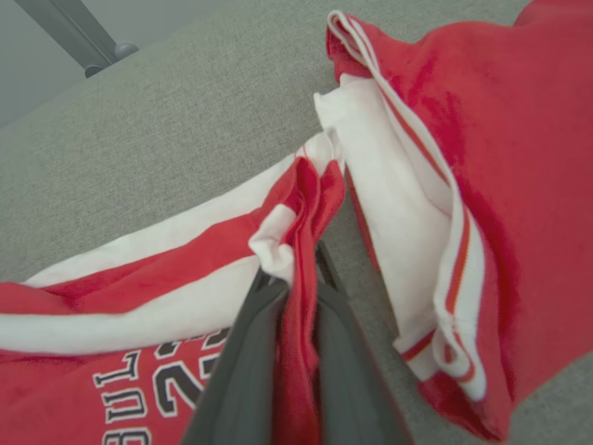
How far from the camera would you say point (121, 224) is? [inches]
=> 6.8
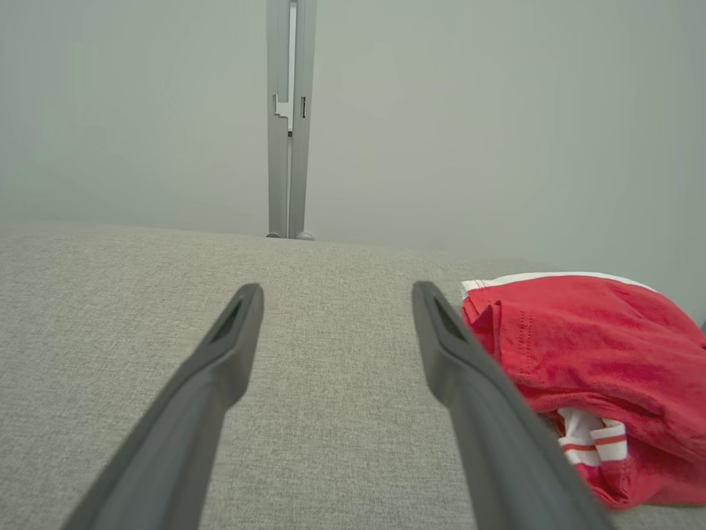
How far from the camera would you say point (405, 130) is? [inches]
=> 26.8
